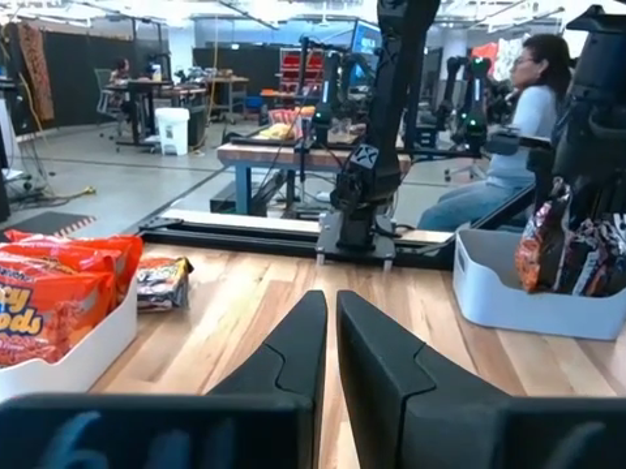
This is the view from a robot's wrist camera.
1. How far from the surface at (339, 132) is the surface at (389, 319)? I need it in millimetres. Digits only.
1833
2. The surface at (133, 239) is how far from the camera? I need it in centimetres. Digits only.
43.6
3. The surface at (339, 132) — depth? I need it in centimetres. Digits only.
185.8
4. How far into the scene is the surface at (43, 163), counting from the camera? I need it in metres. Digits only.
4.905
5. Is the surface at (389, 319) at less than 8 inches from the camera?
yes
